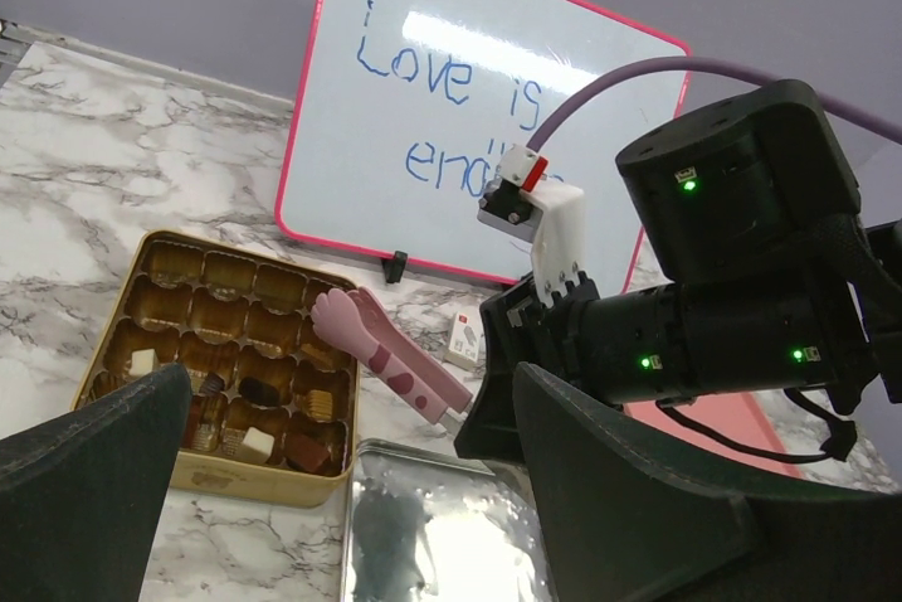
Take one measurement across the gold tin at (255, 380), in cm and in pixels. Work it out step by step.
Physical size ≈ 18.0 cm
Endpoints: (101, 340), (355, 407)
Size in pixels = sqrt((355 - 101)^2 + (407 - 340)^2) = 263 px
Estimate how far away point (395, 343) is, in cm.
38.3
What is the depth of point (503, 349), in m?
0.294
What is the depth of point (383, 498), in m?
0.422
